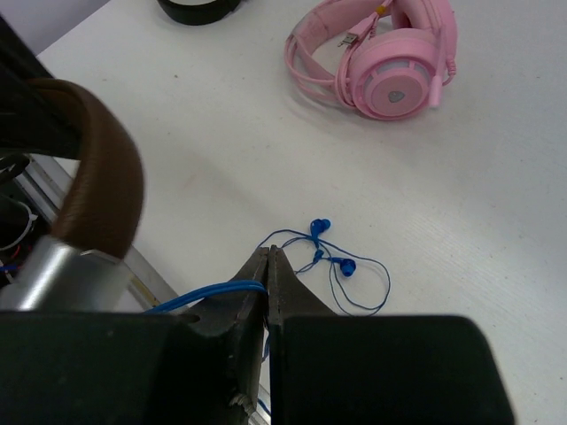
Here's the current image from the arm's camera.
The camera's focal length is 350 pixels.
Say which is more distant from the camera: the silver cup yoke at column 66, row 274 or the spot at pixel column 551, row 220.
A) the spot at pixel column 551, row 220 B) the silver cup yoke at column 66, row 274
A
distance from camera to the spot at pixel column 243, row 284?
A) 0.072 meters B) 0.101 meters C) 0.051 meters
B
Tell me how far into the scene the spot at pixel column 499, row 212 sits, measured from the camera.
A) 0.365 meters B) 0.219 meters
A
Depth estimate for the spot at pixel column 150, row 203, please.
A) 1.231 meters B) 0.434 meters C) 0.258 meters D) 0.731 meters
B
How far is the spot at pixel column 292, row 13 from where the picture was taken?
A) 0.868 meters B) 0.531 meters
B
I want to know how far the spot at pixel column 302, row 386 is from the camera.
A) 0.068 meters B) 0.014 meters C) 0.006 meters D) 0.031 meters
D
